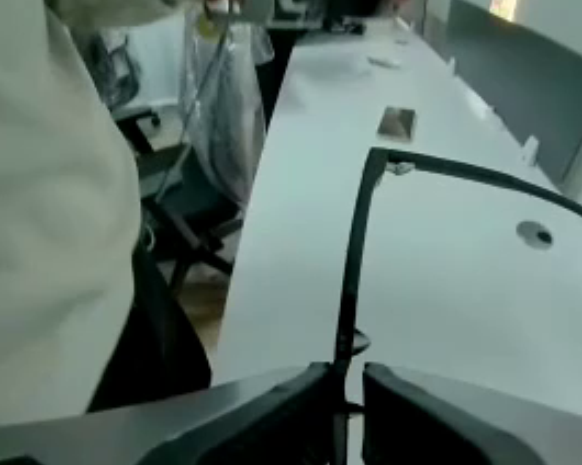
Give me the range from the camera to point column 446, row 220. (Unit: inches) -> 19.3 in
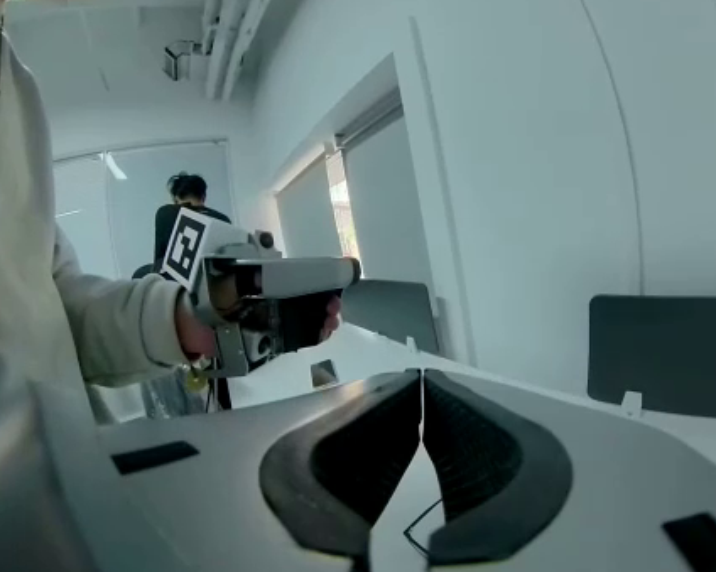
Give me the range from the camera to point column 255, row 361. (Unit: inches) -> 9.8 in
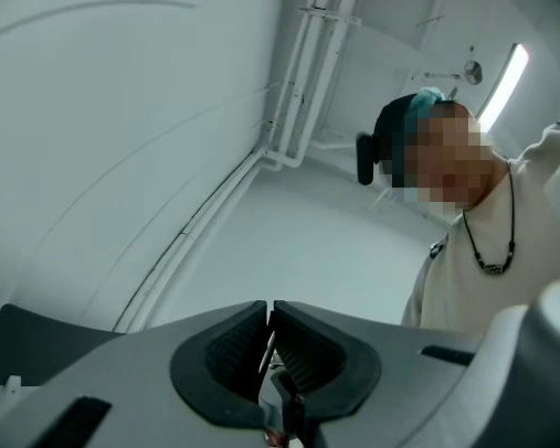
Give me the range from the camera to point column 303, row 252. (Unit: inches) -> 58.7 in
